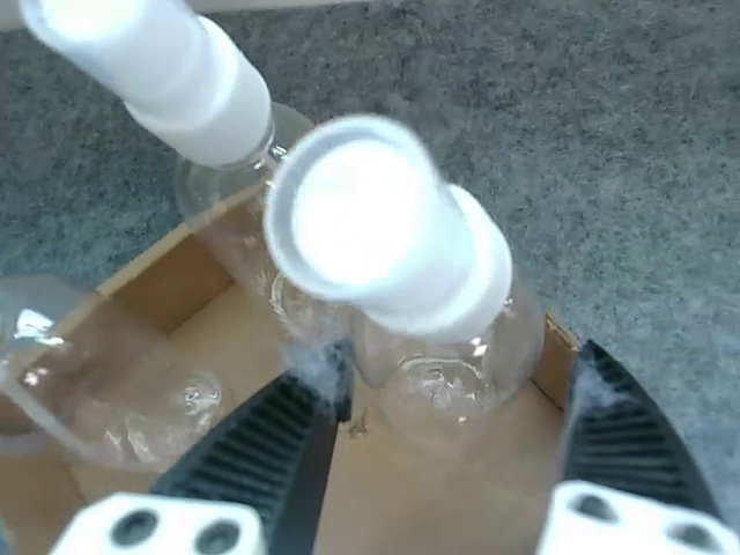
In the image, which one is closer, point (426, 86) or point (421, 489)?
point (421, 489)

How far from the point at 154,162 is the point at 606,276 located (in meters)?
0.203

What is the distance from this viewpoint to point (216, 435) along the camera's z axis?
0.097 m

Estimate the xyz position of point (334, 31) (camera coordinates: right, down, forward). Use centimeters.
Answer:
(-1.7, -12.2, 26.2)

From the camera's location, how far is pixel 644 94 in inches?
8.89

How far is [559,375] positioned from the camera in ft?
0.539

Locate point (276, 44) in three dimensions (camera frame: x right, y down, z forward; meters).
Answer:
(-0.046, -0.117, 0.264)

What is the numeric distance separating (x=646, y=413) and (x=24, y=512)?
172 mm

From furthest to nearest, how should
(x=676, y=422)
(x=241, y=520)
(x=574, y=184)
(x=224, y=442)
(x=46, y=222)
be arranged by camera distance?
(x=46, y=222) > (x=574, y=184) > (x=676, y=422) > (x=224, y=442) > (x=241, y=520)

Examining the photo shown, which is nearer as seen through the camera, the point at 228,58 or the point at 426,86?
the point at 228,58

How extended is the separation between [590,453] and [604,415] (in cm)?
1.1

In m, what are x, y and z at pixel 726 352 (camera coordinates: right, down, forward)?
(0.125, 0.026, 0.182)

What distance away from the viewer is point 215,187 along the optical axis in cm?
11.7

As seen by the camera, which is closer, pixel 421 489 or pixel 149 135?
pixel 421 489

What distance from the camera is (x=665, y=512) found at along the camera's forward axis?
6.9 centimetres

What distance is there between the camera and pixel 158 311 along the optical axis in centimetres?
19.3

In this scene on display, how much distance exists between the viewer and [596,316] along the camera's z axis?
193mm

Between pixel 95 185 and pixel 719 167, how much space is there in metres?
0.270

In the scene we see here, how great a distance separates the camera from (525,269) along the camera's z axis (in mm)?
203

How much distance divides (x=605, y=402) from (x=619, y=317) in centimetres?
10.5

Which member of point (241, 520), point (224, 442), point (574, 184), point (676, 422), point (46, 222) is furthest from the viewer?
point (46, 222)

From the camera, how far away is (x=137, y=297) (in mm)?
181
